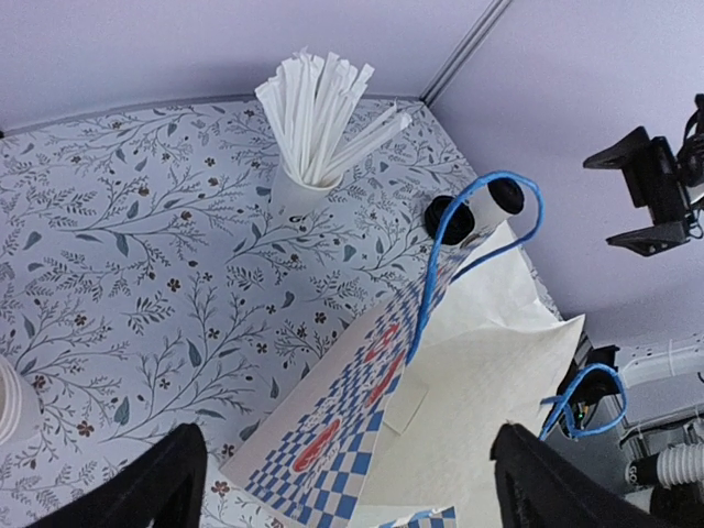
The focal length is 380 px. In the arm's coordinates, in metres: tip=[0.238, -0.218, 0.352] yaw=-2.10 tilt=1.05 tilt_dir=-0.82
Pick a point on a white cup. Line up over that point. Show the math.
White cup: pixel (294, 198)
Where the gripper would land: (211, 450)
Offset right in the image ≈ 0.052 m
Offset up in the image ≈ 0.311 m
Image right, in the arm's axes = (cos(yaw), sin(yaw)) = (cos(-2.10), sin(-2.10)) = (-0.505, -0.863)
Image up, in the arm's axes = (-sin(yaw), cos(yaw)) = (0.863, -0.505)
Move = offset right · image right + offset up · image up = 0.052 · (-0.505, -0.863) + 0.311 · (0.863, -0.505) = (0.242, -0.202) m
Target = tip + move = (0.238, -0.218) + (0.242, -0.202) = (0.480, -0.420) m
Distance to move = √(0.242² + (-0.202)²) = 0.315 m
Lined up to begin with (within 0.02 m)? 0.315 ≥ 0.02, so no
